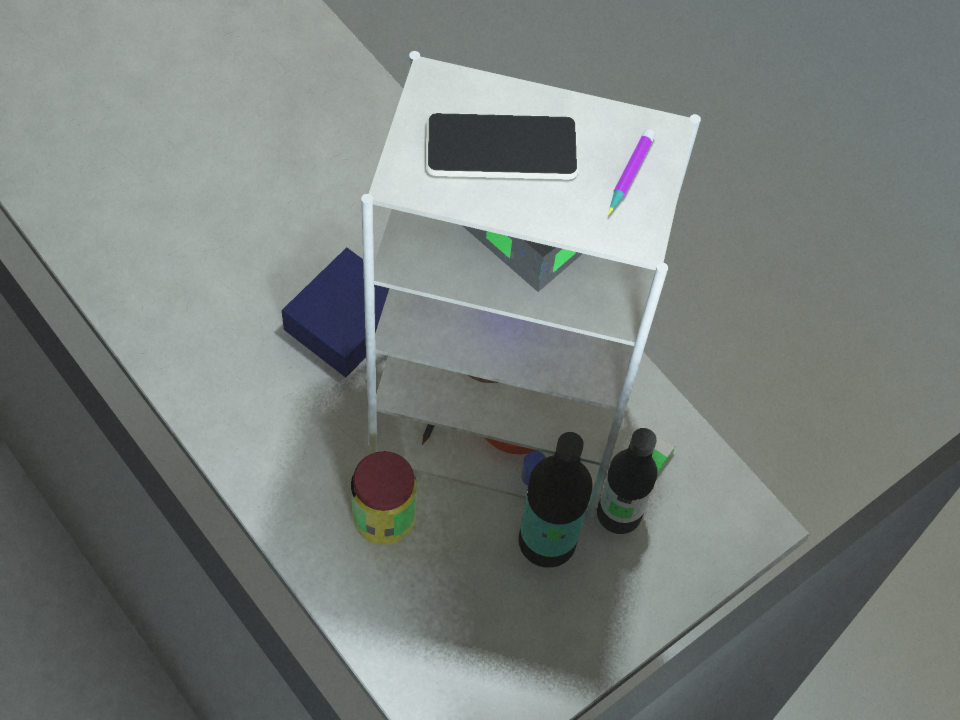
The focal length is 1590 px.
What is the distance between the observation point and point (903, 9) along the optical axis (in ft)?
11.70

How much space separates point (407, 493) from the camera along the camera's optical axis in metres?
1.96

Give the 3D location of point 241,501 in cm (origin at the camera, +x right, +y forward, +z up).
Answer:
(-31.1, 207.8, -18.5)

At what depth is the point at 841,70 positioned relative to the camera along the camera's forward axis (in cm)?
347.6

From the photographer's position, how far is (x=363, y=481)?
6.439ft

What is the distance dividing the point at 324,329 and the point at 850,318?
1.42 m

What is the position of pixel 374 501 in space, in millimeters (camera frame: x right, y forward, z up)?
(-129, 1951, -173)

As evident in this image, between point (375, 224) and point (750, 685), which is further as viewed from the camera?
point (375, 224)

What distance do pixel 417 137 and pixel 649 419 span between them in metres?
0.71

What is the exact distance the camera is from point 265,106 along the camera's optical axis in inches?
93.38

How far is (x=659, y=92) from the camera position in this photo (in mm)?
3424

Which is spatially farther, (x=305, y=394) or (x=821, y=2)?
(x=821, y=2)

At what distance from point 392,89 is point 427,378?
596 mm

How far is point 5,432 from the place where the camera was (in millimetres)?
2785

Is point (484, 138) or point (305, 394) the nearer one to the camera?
point (484, 138)

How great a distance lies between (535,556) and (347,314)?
41.7 centimetres

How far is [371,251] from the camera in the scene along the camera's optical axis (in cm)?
163.5
